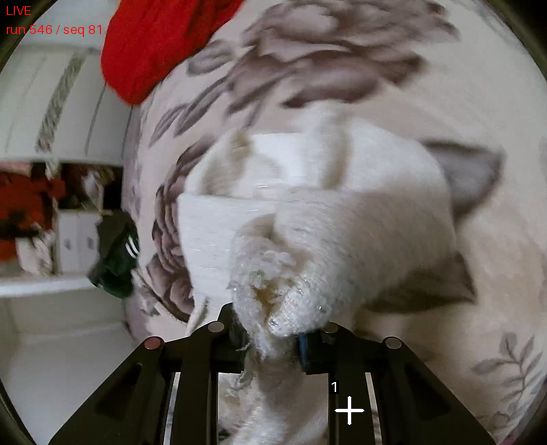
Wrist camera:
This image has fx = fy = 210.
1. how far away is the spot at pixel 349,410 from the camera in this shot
0.040m.
